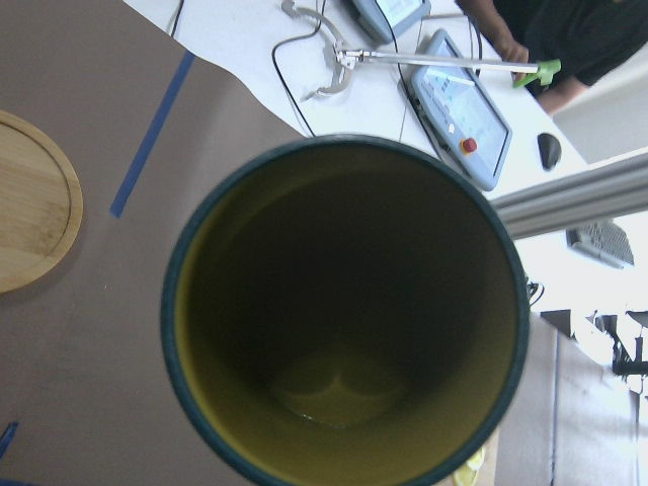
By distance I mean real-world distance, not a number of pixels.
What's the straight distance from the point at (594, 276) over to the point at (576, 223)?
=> roughly 93.9 cm
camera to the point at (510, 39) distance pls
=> roughly 124.3 cm
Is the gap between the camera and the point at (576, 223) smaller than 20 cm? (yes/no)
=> no
